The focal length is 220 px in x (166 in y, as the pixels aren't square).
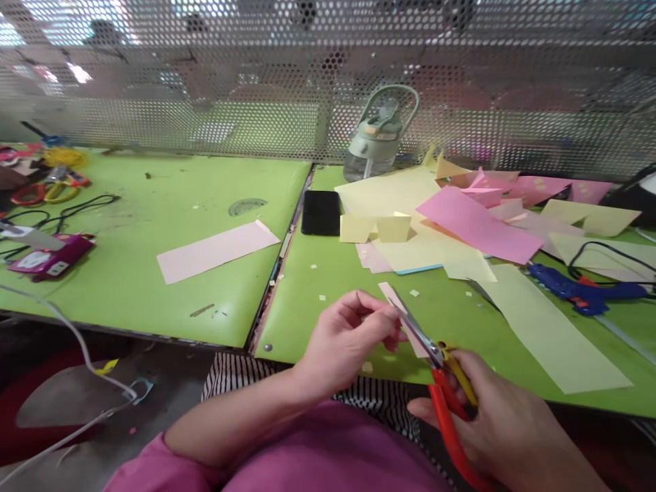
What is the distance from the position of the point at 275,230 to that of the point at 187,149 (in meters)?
0.504

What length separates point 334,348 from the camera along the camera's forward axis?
187 mm

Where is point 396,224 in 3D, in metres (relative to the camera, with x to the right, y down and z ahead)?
(0.117, -0.050, 0.397)

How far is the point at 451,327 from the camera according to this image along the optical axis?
0.316 metres

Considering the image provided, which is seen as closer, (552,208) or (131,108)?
(552,208)

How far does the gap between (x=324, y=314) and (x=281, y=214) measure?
0.299 metres

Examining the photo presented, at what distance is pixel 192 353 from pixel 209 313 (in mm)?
939

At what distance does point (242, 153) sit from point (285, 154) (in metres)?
0.125

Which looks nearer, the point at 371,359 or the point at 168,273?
the point at 371,359

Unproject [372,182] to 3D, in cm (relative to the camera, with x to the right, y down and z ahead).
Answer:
(9.8, -19.2, 50.6)

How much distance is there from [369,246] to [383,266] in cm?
5.6

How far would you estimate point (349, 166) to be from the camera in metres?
0.517

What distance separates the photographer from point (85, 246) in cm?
34.3

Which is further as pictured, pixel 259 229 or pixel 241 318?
pixel 259 229

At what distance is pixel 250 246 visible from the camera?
35.3 cm

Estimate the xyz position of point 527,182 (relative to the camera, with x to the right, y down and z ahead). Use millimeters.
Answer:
(425, -181, 526)

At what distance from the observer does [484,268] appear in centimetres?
38.5

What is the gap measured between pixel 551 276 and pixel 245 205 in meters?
0.554

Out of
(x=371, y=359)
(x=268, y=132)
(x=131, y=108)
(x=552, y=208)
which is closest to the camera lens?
(x=371, y=359)

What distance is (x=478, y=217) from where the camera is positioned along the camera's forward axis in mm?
429

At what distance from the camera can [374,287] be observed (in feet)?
1.133

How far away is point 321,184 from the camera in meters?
0.529

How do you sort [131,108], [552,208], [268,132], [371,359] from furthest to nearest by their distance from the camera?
1. [131,108]
2. [268,132]
3. [552,208]
4. [371,359]
